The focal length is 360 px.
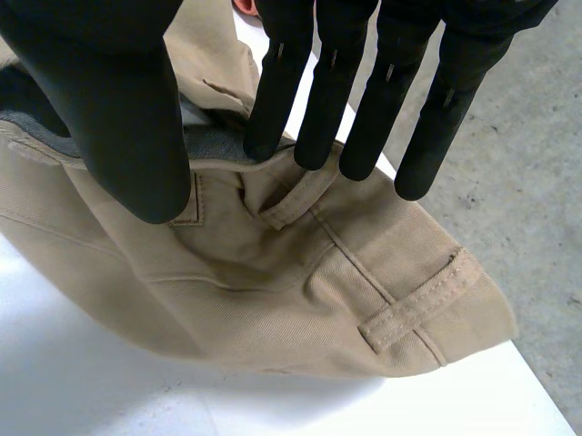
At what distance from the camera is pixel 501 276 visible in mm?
569

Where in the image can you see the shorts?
[273, 301]
